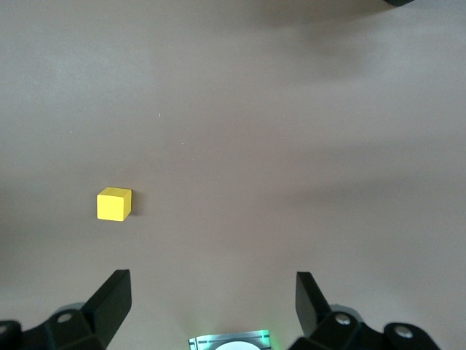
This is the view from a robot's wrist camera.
Q: Am I to the right of the yellow block, meaning I should slide left? Write 1 for yes and 0 for no.
A: 1
Q: From the tips of the fingers, how far forward along the approach axis is the yellow block?
A: 35.9 cm from the fingertips.
